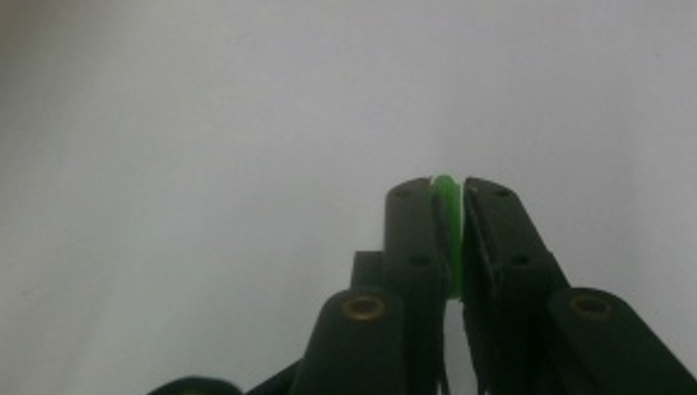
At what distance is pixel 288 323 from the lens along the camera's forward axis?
0.145 meters

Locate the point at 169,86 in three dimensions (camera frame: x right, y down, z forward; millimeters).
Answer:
(-57, -36, 174)

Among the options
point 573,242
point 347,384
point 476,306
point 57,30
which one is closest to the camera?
point 347,384

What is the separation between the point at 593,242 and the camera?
0.156 m

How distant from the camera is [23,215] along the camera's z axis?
0.155 metres

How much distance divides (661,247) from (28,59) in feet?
0.688

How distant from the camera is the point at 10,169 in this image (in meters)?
0.161

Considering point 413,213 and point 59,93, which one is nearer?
point 413,213

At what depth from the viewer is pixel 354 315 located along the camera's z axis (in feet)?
0.227

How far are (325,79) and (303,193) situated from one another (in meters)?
0.042

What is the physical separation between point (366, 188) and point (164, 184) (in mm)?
60

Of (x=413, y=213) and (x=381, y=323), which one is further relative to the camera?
(x=413, y=213)

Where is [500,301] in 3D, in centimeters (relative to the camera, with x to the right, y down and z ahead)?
(2.2, 1.5, 7.5)

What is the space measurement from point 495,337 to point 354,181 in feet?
0.301

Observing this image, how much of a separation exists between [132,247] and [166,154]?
0.098 feet

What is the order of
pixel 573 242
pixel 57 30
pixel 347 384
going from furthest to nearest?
pixel 57 30, pixel 573 242, pixel 347 384

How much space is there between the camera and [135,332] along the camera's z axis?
14.3cm

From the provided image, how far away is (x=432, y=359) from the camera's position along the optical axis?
7.7 centimetres

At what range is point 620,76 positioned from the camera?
18.2 cm

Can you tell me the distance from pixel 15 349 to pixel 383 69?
132mm

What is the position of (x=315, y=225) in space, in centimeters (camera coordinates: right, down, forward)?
(-0.9, 0.8, 15.6)

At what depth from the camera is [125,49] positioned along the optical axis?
0.180 metres
